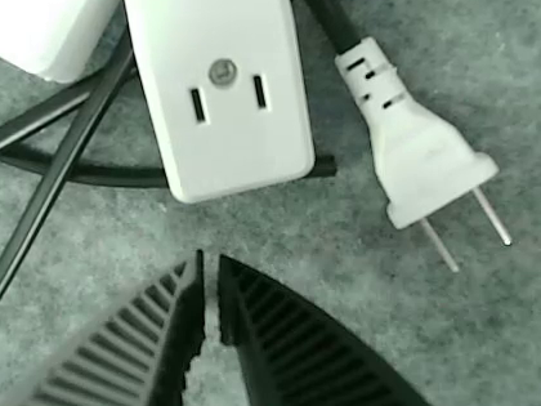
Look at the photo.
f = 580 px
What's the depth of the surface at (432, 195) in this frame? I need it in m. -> 0.120 meters
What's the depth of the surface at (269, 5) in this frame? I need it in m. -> 0.103 meters
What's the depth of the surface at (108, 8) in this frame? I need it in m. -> 0.117 meters
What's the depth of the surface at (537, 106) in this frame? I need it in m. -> 0.128 meters
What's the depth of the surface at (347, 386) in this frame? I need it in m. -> 0.089 meters
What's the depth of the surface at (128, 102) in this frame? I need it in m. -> 0.134 meters
